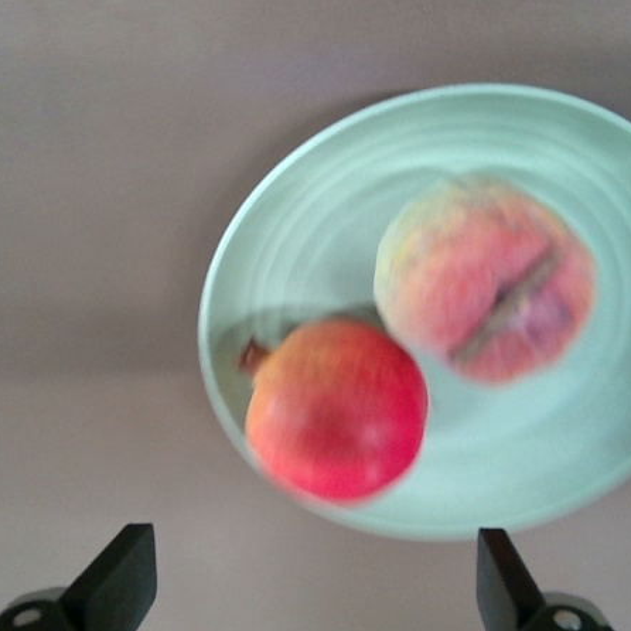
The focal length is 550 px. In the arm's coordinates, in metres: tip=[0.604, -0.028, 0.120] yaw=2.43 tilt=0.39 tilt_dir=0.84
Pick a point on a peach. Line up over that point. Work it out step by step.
Peach: at (484, 287)
Going straight down, the gripper lands at: (328, 435)
Offset right in the image: about 0.053 m
Offset up in the image: about 0.059 m
Image right, in the arm's axes = (cos(yaw), sin(yaw)) = (cos(2.43), sin(2.43)) = (-0.757, 0.653)
Image up, in the arm's axes = (-sin(yaw), cos(yaw)) = (-0.653, -0.757)
Move = offset right * image right + offset up * image up = 0.053 * (-0.757, 0.653) + 0.059 * (-0.653, -0.757) = (-0.079, -0.010) m
Goal = tip + move = (0.604, -0.028) + (-0.079, -0.010) = (0.525, -0.038) m
Length of the move = sqrt((-0.079)^2 + (-0.010)^2) = 0.080 m
Lined up already (within 0.02 m)? 0.080 >= 0.02, so no
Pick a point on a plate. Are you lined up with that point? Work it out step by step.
Plate: at (518, 454)
Going straight down, the gripper lands at: (328, 435)
Offset right in the image: about 0.097 m
Offset up in the image: about -0.065 m
Image right, in the arm's axes = (cos(yaw), sin(yaw)) = (cos(2.43), sin(2.43)) = (-0.757, 0.653)
Image up, in the arm's axes = (-sin(yaw), cos(yaw)) = (-0.653, -0.757)
Move = offset right * image right + offset up * image up = 0.097 * (-0.757, 0.653) + (-0.065) * (-0.653, -0.757) = (-0.031, 0.113) m
Goal = tip + move = (0.604, -0.028) + (-0.031, 0.113) = (0.573, 0.085) m
Length of the move = sqrt((-0.031)^2 + 0.113^2) = 0.117 m
Lined up (within 0.02 m)? 0.117 >= 0.02, so no
